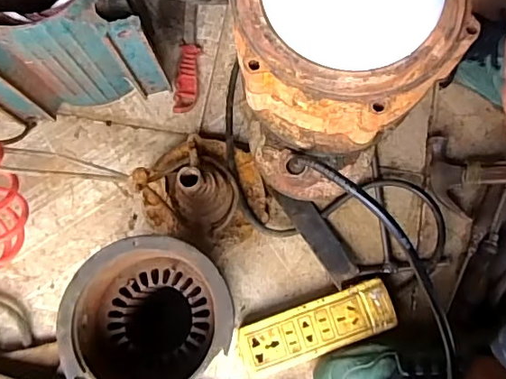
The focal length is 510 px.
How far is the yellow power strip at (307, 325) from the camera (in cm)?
60.2
